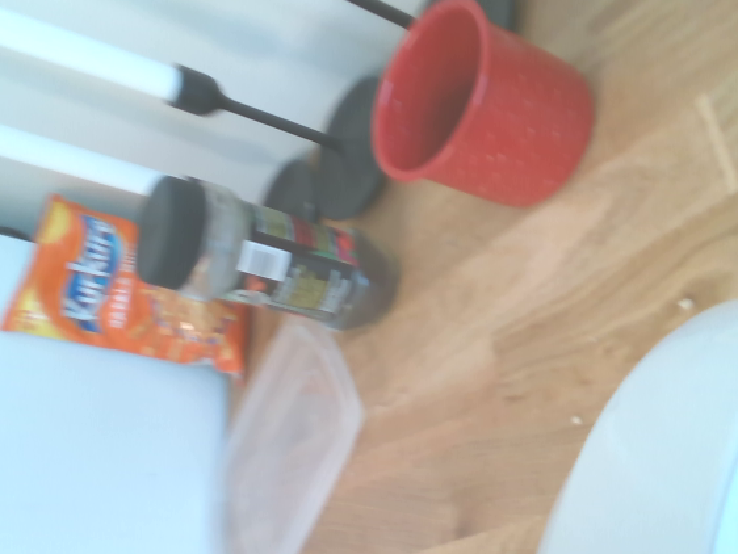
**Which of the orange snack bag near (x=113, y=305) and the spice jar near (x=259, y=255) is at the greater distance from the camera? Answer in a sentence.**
Of the pair the orange snack bag near (x=113, y=305) and the spice jar near (x=259, y=255), the one farther out is the orange snack bag.

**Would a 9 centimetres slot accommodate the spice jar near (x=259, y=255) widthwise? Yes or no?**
yes

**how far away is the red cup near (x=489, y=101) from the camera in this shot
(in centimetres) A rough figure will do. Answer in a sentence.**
Measured from the camera, the red cup near (x=489, y=101) is 35 centimetres away.

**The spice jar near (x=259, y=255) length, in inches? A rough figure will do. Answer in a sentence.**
The longest visible dimension of the spice jar near (x=259, y=255) is 6 inches.

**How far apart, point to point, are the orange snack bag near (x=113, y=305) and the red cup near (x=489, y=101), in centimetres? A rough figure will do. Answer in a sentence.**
Measured in 3D, the distance from the orange snack bag near (x=113, y=305) to the red cup near (x=489, y=101) is 42 centimetres.

